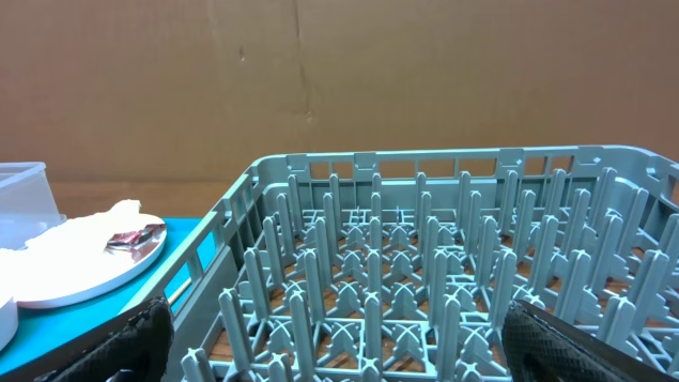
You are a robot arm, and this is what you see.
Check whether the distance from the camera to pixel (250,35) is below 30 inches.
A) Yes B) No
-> A)
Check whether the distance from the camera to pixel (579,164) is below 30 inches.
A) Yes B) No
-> A)
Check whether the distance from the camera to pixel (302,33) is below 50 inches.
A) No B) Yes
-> B)
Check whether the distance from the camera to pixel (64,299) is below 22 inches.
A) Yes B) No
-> A)
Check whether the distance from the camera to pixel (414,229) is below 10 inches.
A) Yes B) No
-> B)
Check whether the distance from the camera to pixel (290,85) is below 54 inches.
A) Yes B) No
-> A)
